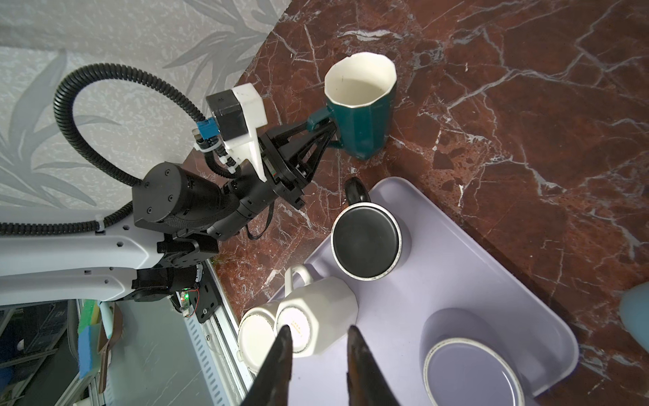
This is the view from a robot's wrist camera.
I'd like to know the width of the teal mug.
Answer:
78 mm or so.
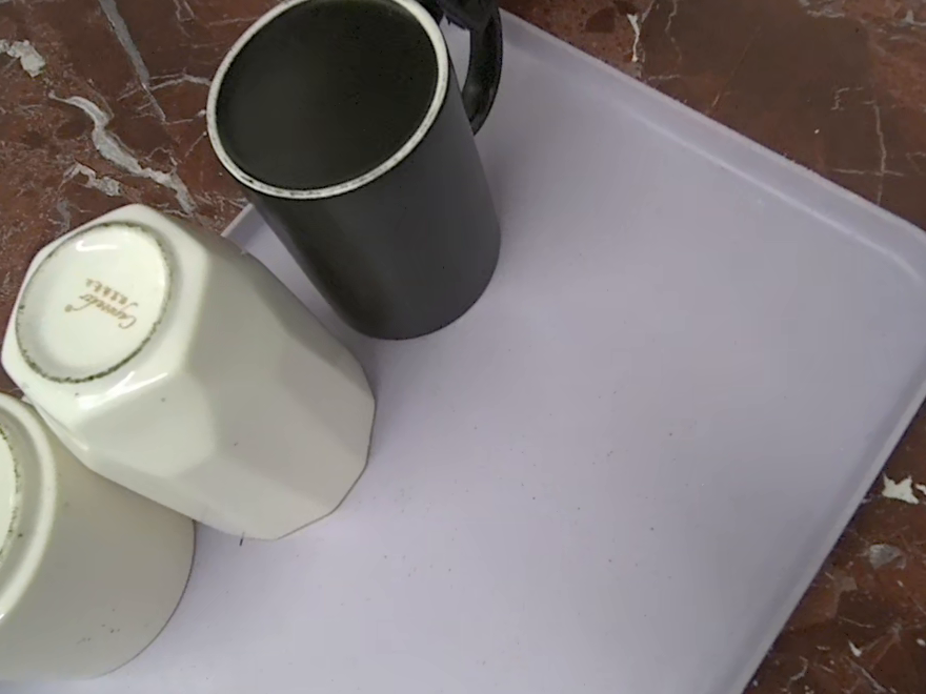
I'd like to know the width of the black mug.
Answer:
72 mm or so.
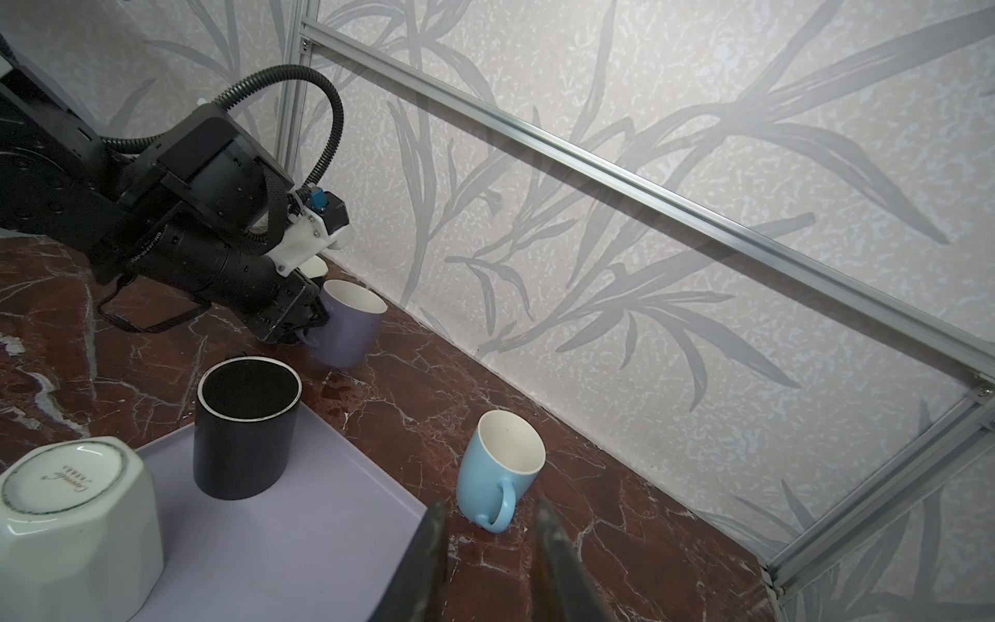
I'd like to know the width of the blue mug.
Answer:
75 mm or so.
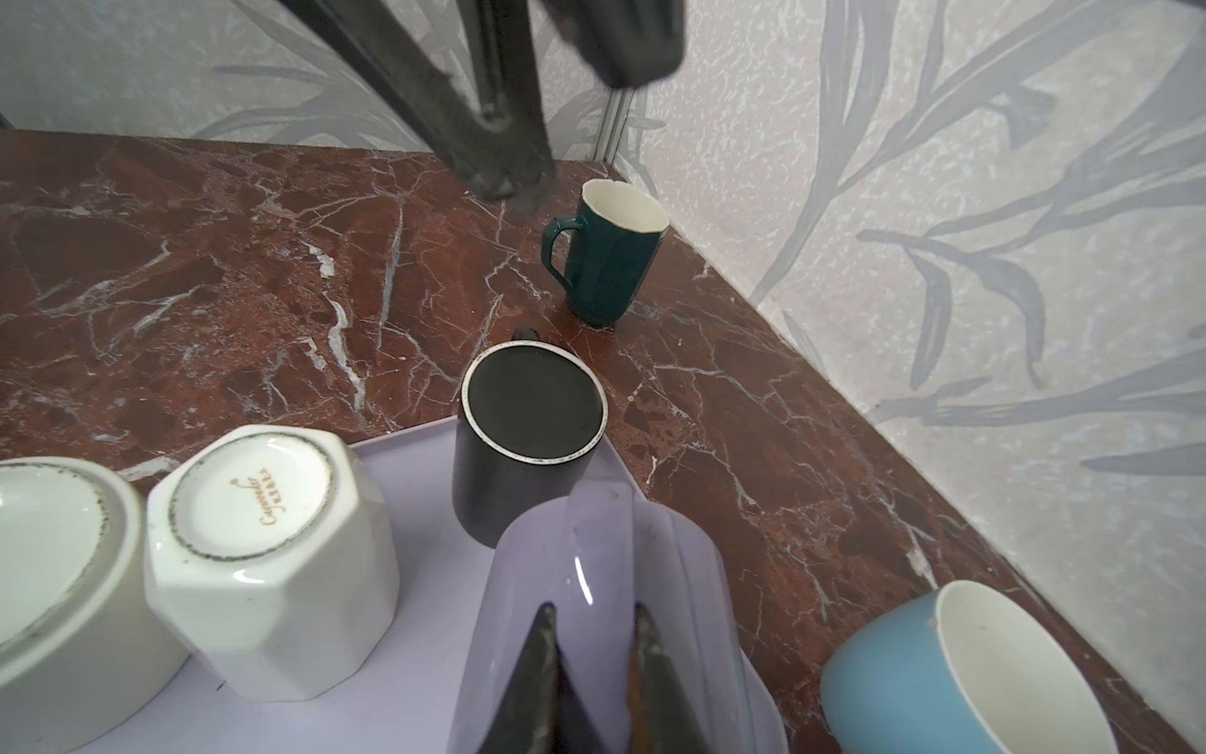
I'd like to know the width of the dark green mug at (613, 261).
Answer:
96 mm or so.
